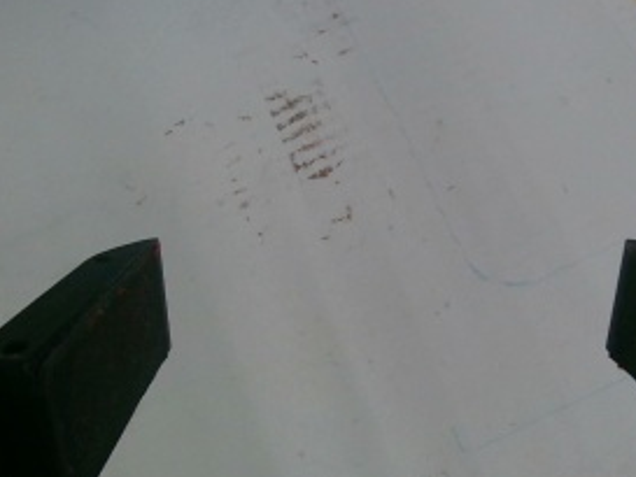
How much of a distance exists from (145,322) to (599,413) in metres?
0.288

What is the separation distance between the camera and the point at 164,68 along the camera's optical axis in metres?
0.363

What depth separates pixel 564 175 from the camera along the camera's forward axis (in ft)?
1.067

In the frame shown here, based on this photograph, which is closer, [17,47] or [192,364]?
[192,364]

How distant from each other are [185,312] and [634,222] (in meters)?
0.290

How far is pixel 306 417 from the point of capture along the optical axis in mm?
294

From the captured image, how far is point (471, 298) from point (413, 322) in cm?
3.9

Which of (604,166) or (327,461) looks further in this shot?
(604,166)

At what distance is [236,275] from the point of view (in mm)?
319

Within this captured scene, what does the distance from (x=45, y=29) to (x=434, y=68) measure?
0.941 feet

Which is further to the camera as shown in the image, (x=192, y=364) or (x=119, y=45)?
(x=119, y=45)

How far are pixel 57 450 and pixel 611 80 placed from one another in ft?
1.285

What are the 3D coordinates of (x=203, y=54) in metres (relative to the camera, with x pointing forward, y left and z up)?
(0.365, 0.082, 0.132)

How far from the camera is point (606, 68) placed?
0.346 metres

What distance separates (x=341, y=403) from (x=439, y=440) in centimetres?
5.9

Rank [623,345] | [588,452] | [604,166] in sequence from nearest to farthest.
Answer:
[623,345]
[588,452]
[604,166]

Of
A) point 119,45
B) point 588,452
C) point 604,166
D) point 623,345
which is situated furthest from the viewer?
point 119,45

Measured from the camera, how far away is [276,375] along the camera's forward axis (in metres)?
0.302

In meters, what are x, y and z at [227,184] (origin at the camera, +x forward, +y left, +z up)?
(0.336, 0.059, 0.035)

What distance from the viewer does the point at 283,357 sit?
11.98 inches

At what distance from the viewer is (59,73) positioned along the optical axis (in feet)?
1.205

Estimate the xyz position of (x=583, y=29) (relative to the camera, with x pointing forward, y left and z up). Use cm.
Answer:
(35.5, -19.3, 15.2)

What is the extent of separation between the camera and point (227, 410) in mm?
298
